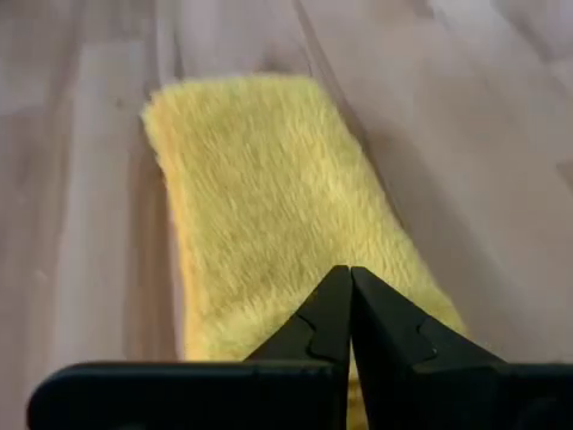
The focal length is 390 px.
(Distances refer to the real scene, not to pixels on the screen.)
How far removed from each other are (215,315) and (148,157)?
0.313 feet

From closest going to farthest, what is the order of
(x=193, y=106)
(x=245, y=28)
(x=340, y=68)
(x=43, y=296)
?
(x=43, y=296) < (x=193, y=106) < (x=340, y=68) < (x=245, y=28)

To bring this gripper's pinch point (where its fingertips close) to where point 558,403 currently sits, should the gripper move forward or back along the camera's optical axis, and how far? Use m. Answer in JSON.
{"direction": "back", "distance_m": 0.075}

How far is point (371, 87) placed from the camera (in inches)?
8.55

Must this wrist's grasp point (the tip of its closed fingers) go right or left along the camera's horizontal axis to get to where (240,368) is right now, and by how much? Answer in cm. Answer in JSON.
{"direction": "left", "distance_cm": 2.4}

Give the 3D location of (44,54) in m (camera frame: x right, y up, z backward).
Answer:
(-0.145, 0.097, -0.246)

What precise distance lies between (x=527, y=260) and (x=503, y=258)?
1.0 centimetres

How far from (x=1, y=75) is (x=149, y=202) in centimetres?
13.7

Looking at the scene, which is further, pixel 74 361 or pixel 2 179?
pixel 2 179

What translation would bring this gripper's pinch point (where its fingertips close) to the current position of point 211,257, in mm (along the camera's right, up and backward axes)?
(-49, 3, -48)

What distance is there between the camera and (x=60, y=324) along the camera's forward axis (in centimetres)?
15.5

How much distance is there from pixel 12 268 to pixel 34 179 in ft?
0.15

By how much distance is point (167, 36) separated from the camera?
25.2 cm

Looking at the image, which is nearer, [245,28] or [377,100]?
[377,100]

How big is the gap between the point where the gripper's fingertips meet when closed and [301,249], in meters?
0.05

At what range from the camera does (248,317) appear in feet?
0.46

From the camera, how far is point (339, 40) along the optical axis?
243 mm

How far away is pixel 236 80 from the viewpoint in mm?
202

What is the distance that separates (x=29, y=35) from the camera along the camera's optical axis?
258mm

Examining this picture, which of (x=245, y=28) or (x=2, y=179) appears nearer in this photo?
(x=2, y=179)

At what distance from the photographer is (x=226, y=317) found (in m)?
0.14

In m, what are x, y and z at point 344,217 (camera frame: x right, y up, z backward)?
(0.024, -0.001, -0.160)

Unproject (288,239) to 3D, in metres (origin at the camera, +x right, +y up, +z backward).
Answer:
(0.001, -0.010, -0.158)

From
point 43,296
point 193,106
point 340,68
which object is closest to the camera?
point 43,296

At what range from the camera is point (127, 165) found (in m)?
0.20

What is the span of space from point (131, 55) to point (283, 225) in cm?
15.8
